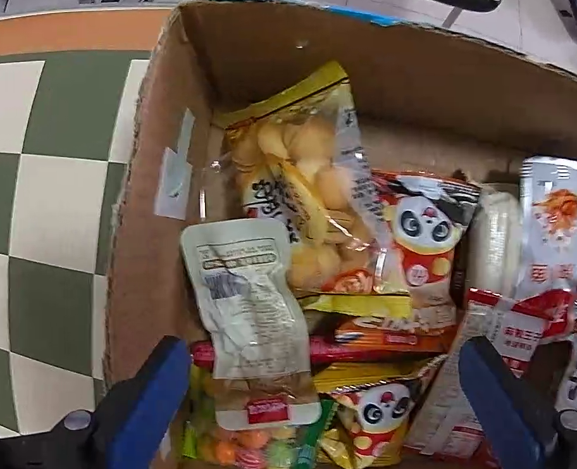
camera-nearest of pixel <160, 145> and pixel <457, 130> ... pixel <160, 145>
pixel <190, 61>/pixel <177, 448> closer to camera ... pixel <190, 61>
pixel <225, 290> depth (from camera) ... 19.9 cm
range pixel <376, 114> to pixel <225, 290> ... 13.1 cm
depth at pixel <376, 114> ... 21.8 cm
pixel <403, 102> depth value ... 19.5 cm
